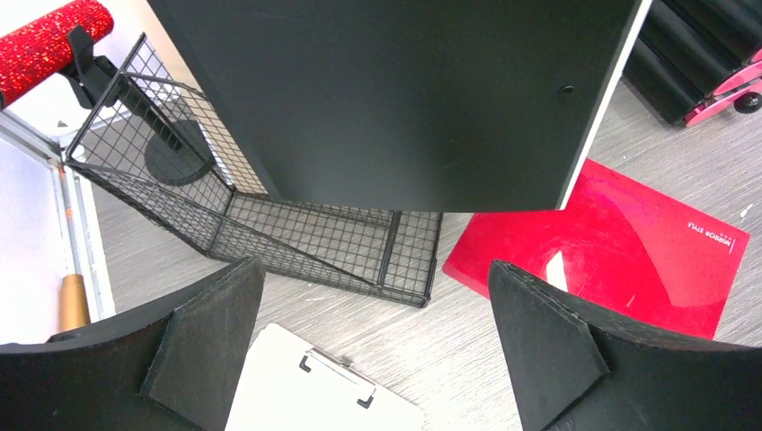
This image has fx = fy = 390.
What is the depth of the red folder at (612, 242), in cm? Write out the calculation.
Real span ≈ 33.4 cm
Edge pixels: (474, 216), (738, 266)
Span in the image = sqrt((738 - 474)^2 + (266 - 216)^2) = 269 px
Distance = focal length * real span / span in the image = 390 * 33.4 / 269 = 48.4 cm
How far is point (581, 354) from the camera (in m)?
0.080
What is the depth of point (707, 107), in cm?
52.7
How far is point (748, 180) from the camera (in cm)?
53.9
